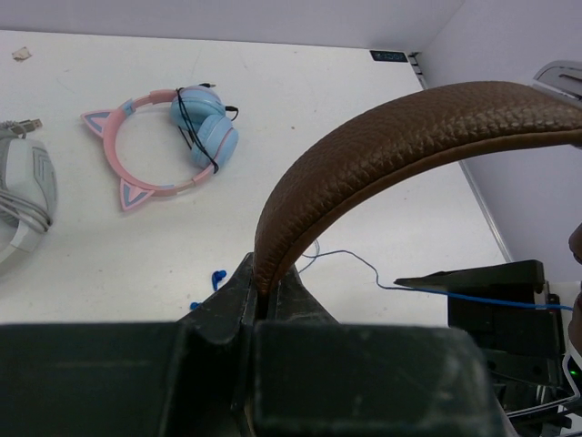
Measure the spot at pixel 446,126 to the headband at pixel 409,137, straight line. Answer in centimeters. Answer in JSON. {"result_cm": 0.8}
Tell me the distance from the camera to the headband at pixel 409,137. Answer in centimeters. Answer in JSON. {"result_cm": 8.0}
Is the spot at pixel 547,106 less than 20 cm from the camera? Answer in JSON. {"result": true}
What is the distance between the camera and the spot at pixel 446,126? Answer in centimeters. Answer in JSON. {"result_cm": 7.8}
